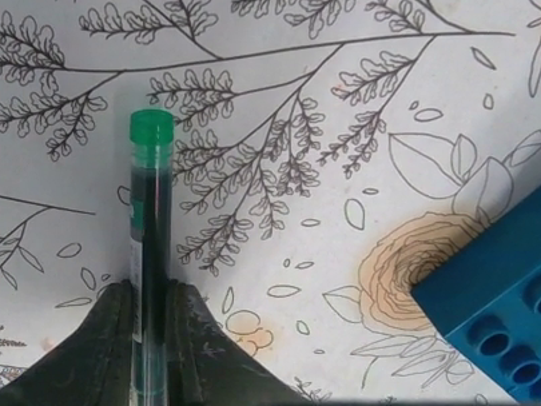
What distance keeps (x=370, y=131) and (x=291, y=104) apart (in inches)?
0.81

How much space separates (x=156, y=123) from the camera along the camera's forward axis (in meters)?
0.123

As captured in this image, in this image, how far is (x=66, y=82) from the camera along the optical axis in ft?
0.383

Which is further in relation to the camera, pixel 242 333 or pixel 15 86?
pixel 242 333

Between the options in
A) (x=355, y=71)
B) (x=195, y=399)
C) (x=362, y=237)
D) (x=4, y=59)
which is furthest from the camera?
(x=362, y=237)

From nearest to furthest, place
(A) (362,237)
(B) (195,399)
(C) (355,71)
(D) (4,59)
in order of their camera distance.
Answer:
(B) (195,399) → (D) (4,59) → (C) (355,71) → (A) (362,237)

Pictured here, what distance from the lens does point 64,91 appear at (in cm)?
11.7

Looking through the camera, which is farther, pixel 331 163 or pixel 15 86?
pixel 331 163

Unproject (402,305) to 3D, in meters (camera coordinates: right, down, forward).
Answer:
(0.036, 0.029, 0.168)

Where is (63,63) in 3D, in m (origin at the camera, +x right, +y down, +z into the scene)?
(-0.043, -0.029, 0.115)

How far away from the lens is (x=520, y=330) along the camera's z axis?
154 millimetres

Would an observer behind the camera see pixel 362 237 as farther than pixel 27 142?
Yes

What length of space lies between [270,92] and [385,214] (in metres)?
0.045

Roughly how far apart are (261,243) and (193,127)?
3.6cm

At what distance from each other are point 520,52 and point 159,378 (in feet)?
0.380

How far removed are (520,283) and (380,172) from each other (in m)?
0.041

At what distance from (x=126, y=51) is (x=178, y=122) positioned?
19 mm

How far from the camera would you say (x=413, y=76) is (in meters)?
0.136

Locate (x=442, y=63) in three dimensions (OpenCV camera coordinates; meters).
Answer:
(0.037, -0.031, 0.136)

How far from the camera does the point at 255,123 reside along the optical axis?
13.2 centimetres

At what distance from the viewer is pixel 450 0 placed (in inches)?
5.12

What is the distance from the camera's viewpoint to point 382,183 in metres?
0.147

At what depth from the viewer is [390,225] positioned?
154mm
